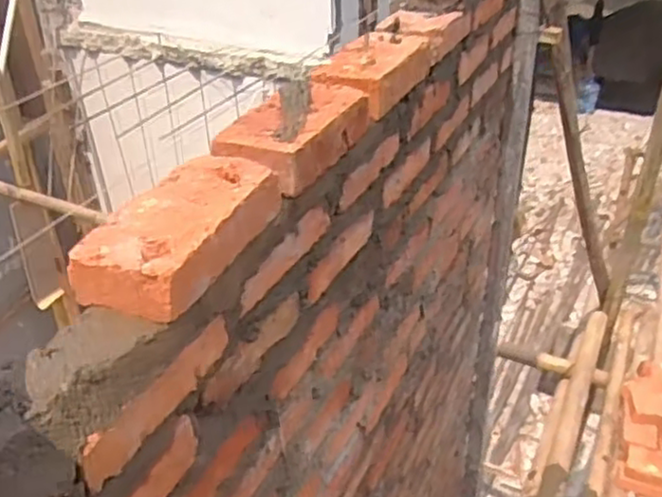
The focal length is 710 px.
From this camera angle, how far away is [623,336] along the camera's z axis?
2109 millimetres

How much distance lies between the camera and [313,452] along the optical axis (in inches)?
29.00

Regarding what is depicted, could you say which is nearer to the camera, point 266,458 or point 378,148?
point 266,458

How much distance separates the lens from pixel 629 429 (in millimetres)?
1750

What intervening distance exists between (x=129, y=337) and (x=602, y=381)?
6.122 ft

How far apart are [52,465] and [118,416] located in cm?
4.7

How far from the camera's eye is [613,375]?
202.6 centimetres

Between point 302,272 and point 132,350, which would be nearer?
point 132,350

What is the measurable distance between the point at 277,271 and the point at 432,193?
16.30 inches

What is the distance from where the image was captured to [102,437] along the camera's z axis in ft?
1.338

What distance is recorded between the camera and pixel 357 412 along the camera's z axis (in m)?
0.850

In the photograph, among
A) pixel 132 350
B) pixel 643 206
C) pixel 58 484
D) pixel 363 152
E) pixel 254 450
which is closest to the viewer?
pixel 58 484

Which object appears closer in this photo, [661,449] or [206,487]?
[206,487]

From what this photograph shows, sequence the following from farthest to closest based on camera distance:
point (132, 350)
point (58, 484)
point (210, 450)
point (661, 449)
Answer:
1. point (661, 449)
2. point (210, 450)
3. point (132, 350)
4. point (58, 484)

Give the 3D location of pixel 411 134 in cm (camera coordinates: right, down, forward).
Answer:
(9.1, -13.0, 80.2)

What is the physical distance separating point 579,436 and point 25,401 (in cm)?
167.4

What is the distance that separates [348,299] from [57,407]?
395 millimetres

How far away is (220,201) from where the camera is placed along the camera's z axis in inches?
19.51

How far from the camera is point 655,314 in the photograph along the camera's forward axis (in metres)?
2.088

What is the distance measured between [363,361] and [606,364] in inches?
59.63

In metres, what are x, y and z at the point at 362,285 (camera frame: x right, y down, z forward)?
(0.035, 0.041, 0.774)

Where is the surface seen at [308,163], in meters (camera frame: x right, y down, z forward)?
(-0.018, -0.069, 0.572)

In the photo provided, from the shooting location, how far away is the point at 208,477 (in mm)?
542
